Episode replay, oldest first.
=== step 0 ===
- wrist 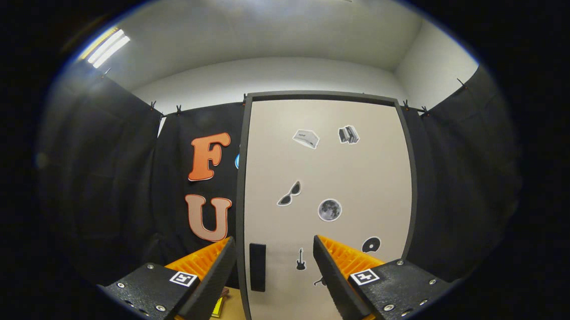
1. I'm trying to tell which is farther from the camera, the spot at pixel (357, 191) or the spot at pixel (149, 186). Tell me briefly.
The farther one is the spot at pixel (149, 186).
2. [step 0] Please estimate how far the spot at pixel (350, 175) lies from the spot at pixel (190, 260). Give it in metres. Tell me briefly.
They're about 0.281 metres apart.
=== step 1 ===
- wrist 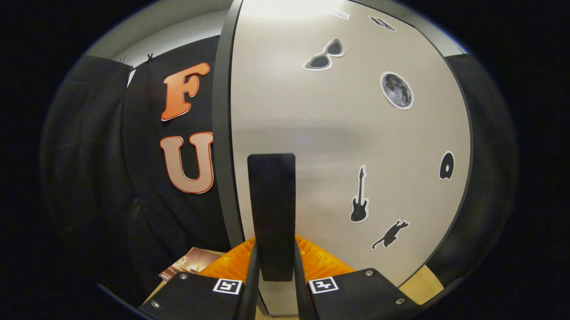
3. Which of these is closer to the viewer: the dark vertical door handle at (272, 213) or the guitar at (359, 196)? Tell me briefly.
The dark vertical door handle, I think.
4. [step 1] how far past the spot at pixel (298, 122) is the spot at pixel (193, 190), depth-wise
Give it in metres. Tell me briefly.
0.468 metres farther.
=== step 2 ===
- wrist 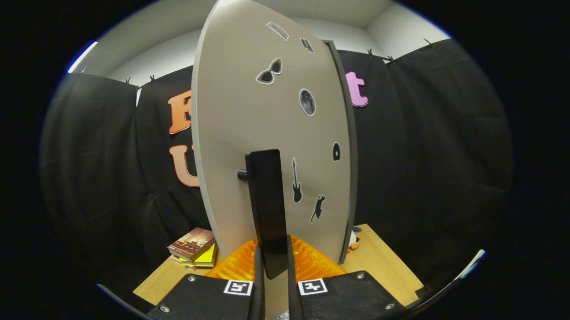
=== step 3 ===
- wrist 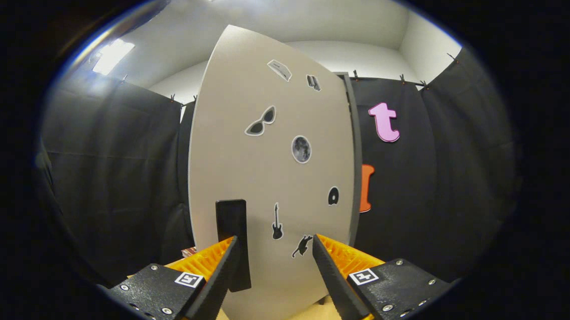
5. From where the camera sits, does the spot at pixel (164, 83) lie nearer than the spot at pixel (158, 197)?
no
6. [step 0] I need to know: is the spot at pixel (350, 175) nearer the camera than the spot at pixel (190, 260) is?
no
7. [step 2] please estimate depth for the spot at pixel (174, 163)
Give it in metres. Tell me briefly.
0.776 metres.
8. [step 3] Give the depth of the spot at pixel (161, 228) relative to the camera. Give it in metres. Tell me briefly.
Estimated at 0.785 metres.
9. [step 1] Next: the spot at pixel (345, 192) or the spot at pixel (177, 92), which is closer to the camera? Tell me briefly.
The spot at pixel (345, 192) is closest.
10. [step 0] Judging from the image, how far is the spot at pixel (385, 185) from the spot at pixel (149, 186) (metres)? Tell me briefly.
Roughly 1.322 metres in a straight line.
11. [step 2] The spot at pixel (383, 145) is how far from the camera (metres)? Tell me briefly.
It's 0.779 metres away.
